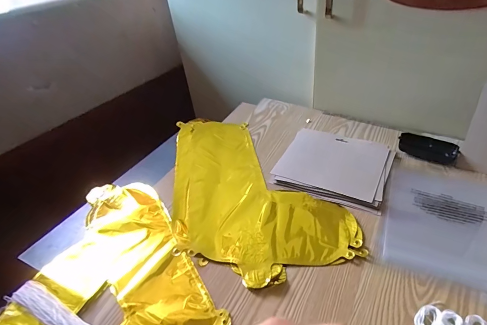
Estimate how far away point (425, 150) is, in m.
0.612
